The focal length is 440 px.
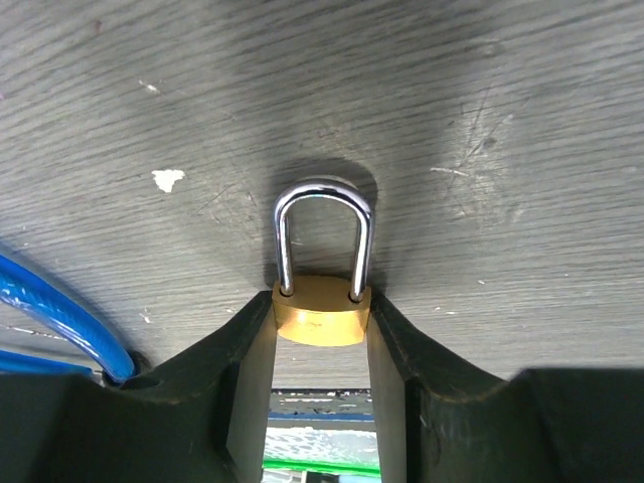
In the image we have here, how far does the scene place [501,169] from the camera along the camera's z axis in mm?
89

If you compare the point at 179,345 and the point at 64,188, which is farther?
the point at 179,345

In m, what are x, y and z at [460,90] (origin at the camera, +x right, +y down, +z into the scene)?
(0.024, -0.026, 0.074)

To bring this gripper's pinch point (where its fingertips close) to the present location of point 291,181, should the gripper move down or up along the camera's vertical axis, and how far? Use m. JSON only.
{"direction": "up", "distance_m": 0.033}

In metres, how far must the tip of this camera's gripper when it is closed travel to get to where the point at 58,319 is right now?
0.100

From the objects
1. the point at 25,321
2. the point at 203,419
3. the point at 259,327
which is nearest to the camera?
the point at 203,419

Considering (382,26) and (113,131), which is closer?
(382,26)

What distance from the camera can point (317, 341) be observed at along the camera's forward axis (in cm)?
14.1

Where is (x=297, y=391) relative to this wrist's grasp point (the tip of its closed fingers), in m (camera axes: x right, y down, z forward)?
(-0.015, 0.077, 0.130)

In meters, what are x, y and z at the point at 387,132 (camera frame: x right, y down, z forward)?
(0.013, -0.021, 0.084)

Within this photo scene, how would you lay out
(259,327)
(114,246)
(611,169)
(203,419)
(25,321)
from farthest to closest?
(25,321), (114,246), (259,327), (611,169), (203,419)

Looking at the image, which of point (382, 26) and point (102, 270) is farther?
point (102, 270)

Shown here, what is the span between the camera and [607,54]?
0.066 meters

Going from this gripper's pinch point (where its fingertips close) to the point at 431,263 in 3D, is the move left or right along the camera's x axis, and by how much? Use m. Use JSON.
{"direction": "right", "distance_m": 0.032}

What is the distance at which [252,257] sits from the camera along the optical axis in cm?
13.1

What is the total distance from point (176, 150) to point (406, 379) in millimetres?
66

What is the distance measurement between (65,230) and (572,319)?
16.4 cm

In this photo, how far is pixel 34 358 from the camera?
0.815ft

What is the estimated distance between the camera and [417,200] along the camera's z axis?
100mm

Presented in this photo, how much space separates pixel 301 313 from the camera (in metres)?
0.131

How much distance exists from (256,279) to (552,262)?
0.089 meters

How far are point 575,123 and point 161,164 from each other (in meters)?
0.084

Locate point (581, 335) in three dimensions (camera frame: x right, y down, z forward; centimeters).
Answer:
(9.5, 3.5, 15.7)

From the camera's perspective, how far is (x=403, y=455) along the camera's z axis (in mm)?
78

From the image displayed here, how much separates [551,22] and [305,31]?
3.6cm

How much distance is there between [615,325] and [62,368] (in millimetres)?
275

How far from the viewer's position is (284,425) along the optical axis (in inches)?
14.17
